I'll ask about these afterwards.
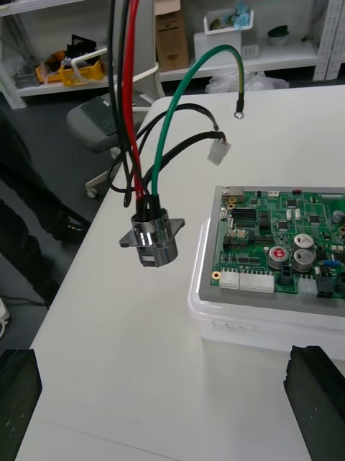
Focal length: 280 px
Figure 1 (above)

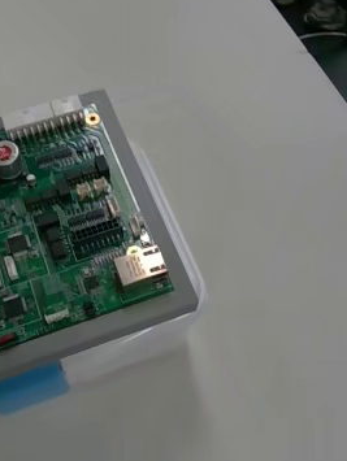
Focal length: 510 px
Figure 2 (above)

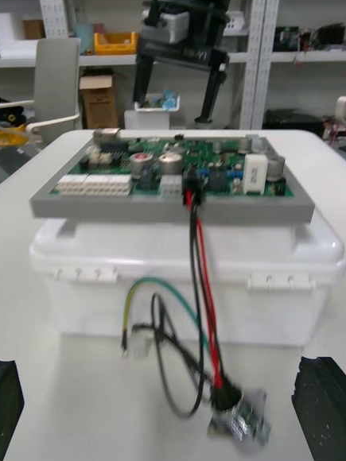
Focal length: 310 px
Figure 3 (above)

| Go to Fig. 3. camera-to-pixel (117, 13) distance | 95in |
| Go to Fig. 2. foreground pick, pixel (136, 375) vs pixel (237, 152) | pixel (136, 375) |
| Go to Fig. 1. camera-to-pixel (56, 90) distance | 106in |
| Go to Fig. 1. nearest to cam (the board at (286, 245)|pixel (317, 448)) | pixel (317, 448) |
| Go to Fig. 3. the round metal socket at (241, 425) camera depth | 9in |
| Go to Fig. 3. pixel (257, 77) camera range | 90in |
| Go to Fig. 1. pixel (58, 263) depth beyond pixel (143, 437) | 45in |
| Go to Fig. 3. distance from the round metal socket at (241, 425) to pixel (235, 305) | 3in |
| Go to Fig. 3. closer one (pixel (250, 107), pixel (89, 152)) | pixel (89, 152) |
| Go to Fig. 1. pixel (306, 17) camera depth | 88in |
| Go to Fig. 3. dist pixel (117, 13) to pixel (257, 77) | 48in |
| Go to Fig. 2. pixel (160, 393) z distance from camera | 15in |
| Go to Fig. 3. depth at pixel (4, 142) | 99in |
